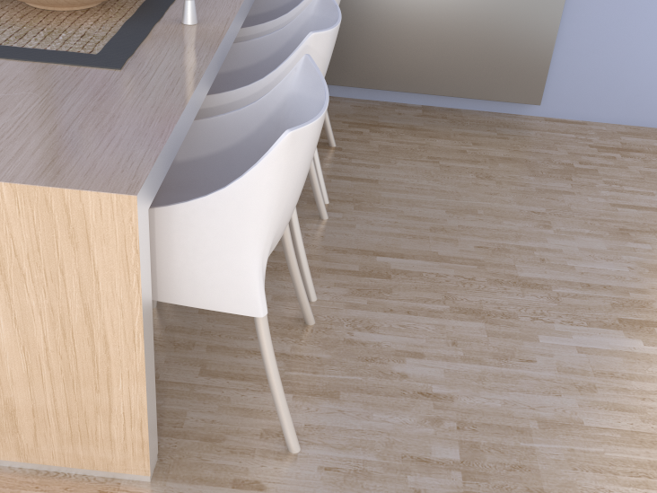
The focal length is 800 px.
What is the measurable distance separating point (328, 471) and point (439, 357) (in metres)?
0.52

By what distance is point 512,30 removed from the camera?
3428mm

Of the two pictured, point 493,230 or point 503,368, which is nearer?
point 503,368

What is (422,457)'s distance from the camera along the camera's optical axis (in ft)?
6.15

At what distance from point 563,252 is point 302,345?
1.04m

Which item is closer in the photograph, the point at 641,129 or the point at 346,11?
the point at 346,11

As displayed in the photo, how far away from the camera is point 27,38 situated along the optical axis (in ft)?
6.46

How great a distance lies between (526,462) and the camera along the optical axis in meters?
1.89

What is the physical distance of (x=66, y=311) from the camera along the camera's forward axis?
1504 mm

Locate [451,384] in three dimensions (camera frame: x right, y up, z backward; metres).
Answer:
(0.32, -0.36, -2.10)

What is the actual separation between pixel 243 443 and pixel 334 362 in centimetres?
37

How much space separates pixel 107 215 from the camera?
1.38 m

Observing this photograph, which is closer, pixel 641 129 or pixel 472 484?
pixel 472 484

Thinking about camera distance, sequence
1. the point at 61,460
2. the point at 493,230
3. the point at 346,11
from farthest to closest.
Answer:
the point at 346,11 > the point at 493,230 > the point at 61,460

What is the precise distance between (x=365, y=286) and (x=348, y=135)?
3.60ft

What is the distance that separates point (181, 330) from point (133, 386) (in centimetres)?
60

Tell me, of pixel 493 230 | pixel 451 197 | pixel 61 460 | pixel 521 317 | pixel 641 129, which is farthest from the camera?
pixel 641 129

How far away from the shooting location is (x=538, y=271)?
2.59 m

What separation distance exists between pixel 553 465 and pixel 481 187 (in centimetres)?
139

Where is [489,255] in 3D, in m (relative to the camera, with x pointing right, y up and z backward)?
(0.53, -0.03, -2.65)

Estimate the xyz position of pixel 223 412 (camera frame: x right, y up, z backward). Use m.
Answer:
(-0.25, -0.40, -1.94)

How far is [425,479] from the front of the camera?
5.98ft

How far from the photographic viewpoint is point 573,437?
1973 millimetres
